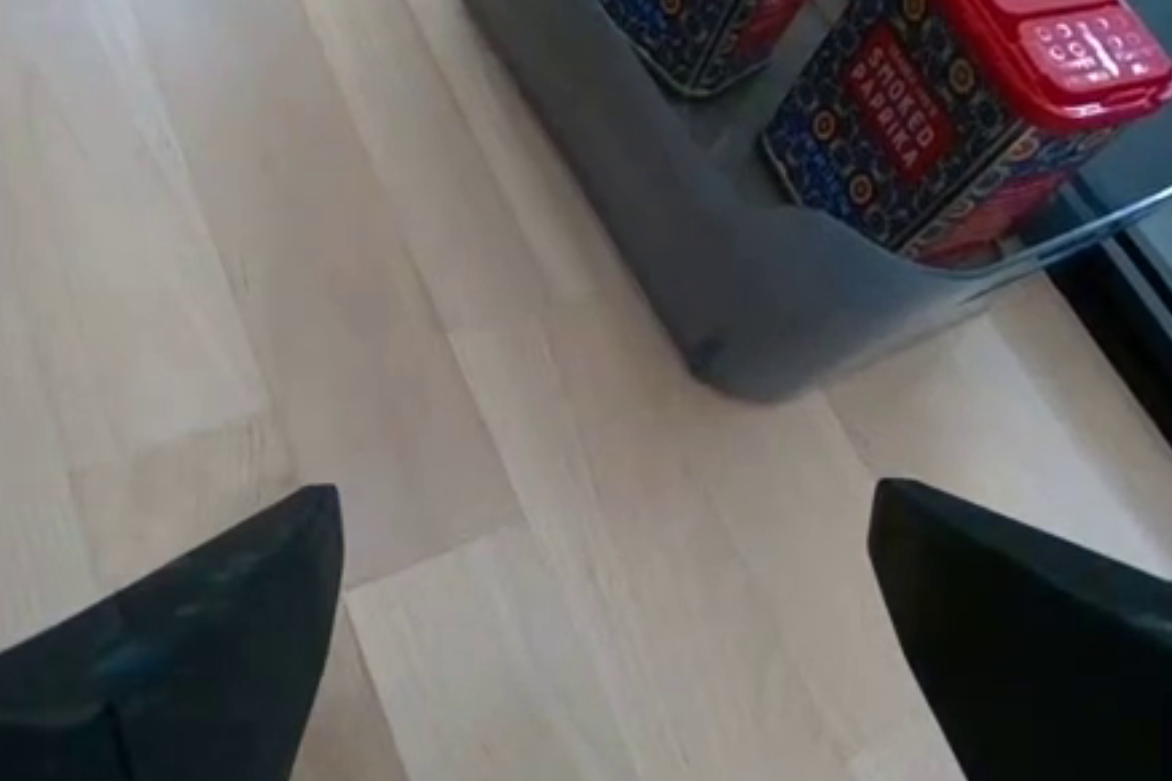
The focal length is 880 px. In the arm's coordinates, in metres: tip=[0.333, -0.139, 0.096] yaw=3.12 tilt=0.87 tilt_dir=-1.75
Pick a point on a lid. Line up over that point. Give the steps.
Lid: at (1068, 52)
Where the gripper would land: (480, 679)
Offset right in the image ≈ 0.113 m
Offset up in the image ≈ 0.121 m
Image right, in the arm's axes = (cos(yaw), sin(yaw)) = (cos(3.12), sin(3.12)) = (-1.000, 0.022)
Image up, in the arm's axes = (-sin(yaw), cos(yaw)) = (-0.022, -1.000)
Move = offset right * image right + offset up * image up = 0.113 * (-1.000, 0.022) + 0.121 * (-0.022, -1.000) = (-0.116, -0.119) m
Target = tip + move = (0.333, -0.139) + (-0.116, -0.119) = (0.217, -0.258) m
Distance to move = sqrt((-0.116)^2 + (-0.119)^2) = 0.166 m
Already lined up (within 0.02 m)? 0.166 >= 0.02, so no
